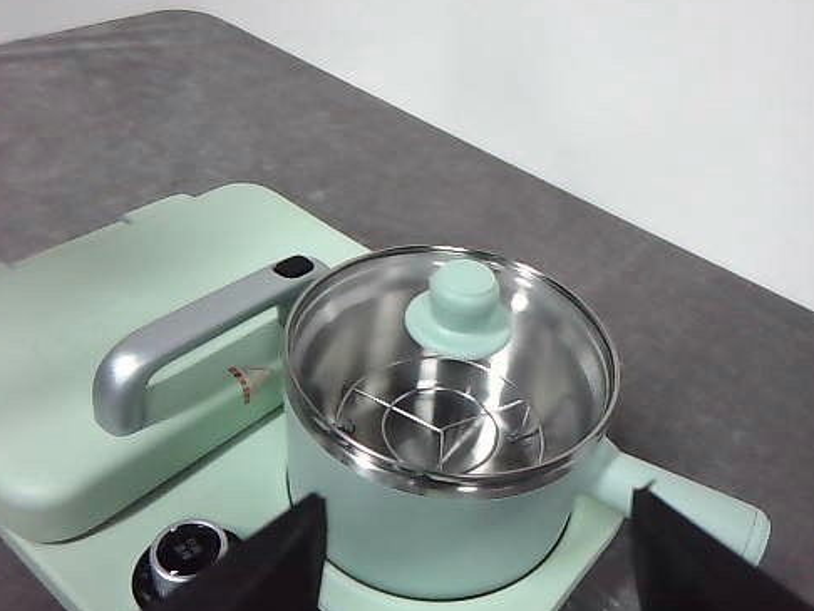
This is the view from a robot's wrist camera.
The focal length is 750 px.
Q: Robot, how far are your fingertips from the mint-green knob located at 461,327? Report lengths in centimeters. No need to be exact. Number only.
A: 21
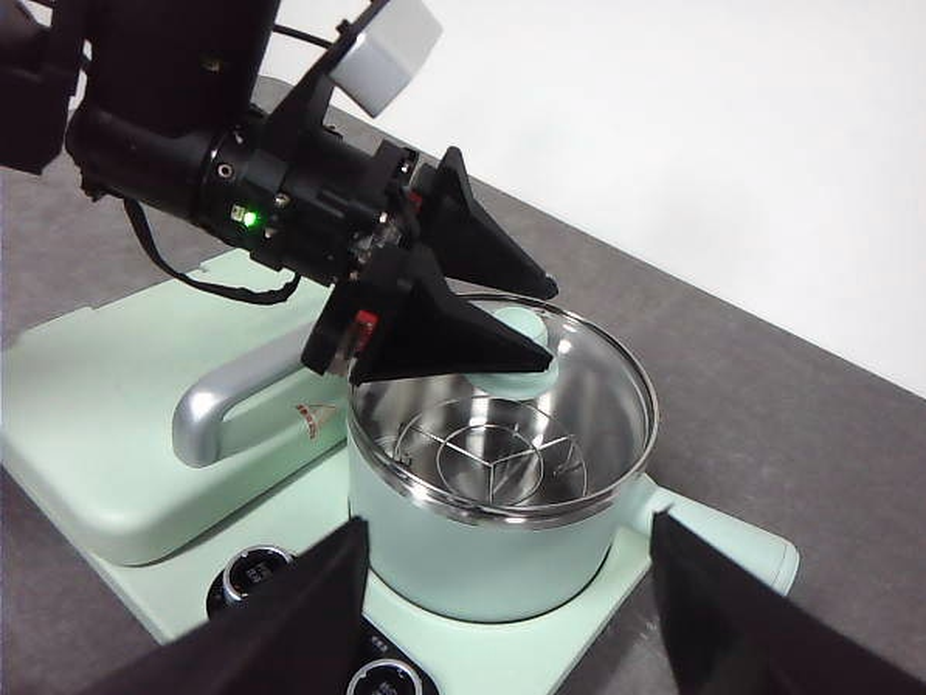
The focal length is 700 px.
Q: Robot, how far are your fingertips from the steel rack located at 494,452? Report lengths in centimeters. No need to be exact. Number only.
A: 29
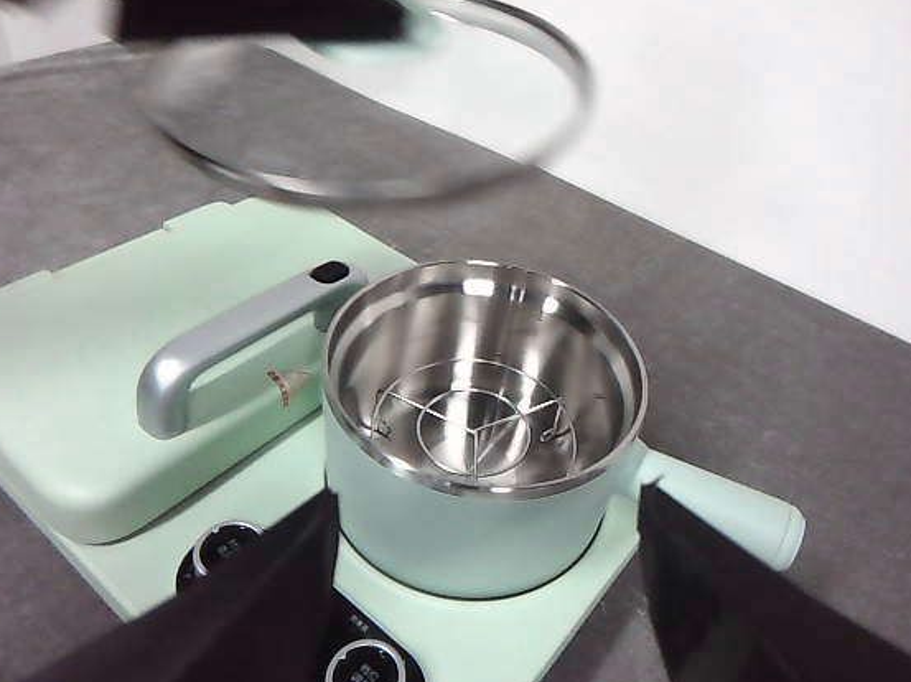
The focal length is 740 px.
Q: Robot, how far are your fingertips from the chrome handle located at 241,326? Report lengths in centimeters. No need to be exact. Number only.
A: 28
